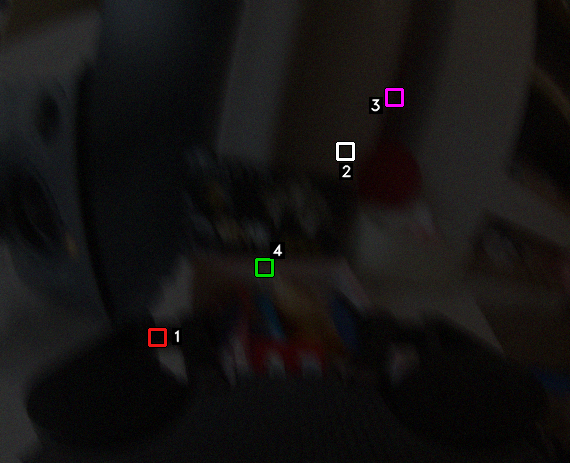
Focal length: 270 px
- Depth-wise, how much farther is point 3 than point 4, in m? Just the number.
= 0.708
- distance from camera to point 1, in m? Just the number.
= 0.085
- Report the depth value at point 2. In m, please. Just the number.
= 0.760
